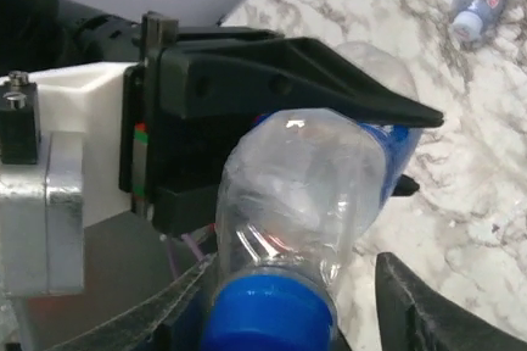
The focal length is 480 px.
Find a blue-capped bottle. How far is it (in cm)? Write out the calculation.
Position in the image: (310, 176)
Edge pixels: (217, 223), (342, 272)
Apparent span = √((342 - 217)² + (272 - 223)²) = 134 px
Actual span ≈ 4.1 cm
Distance from the camera = focal length × actual span / apparent span = 480 × 4.1 / 134 = 14.7 cm
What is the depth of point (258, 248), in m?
0.133
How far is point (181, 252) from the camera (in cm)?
68.8
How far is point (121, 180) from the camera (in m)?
0.179
